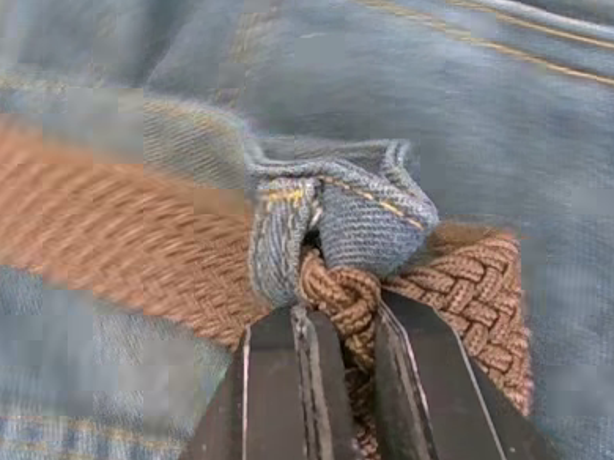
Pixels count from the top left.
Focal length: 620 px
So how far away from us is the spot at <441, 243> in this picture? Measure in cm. 11.3
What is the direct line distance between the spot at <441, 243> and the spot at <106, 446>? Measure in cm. 7.1
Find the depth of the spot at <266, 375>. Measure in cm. 6.9
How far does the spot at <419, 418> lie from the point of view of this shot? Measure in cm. 6.3
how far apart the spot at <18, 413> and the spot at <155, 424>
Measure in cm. 3.2
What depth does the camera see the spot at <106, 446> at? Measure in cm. 10.7
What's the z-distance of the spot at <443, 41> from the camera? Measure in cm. 13.0
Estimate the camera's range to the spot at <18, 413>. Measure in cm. 11.6
